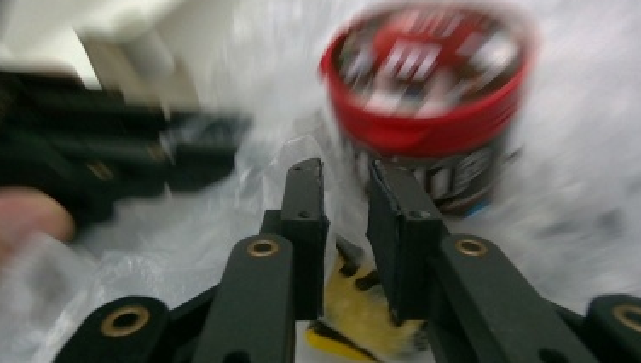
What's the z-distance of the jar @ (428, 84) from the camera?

121 millimeters

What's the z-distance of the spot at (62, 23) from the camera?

384 millimeters

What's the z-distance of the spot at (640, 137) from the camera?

152 millimeters

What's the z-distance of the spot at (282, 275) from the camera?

62 millimeters

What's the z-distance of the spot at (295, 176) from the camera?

96 millimeters

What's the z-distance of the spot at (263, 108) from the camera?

219 millimeters

